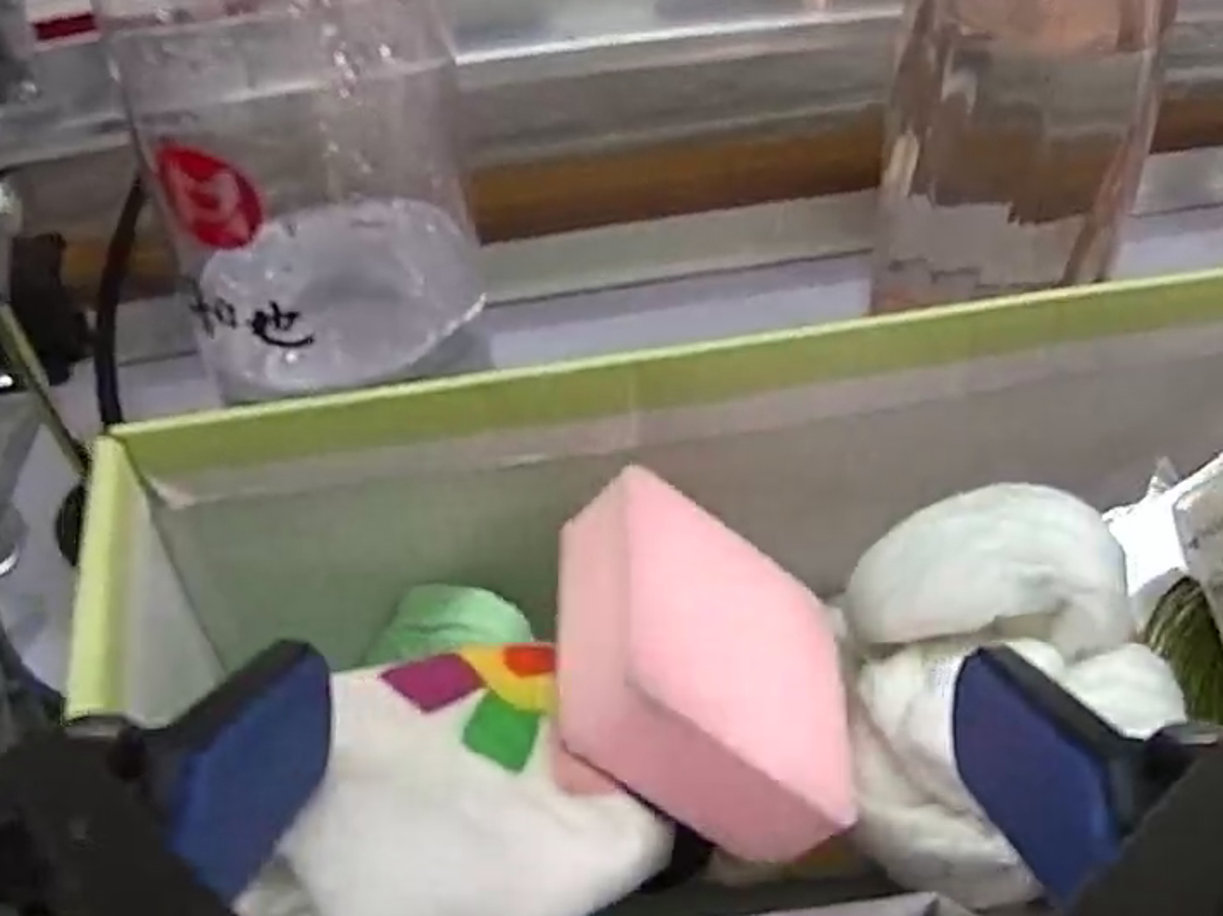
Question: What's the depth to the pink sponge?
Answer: ~7.0 inches

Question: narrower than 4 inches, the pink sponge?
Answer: Yep

